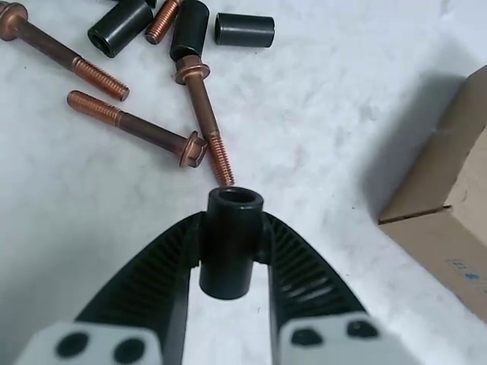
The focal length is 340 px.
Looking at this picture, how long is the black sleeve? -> approx. 0.042 m
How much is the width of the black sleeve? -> approx. 0.021 m
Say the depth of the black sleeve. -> approx. 0.122 m
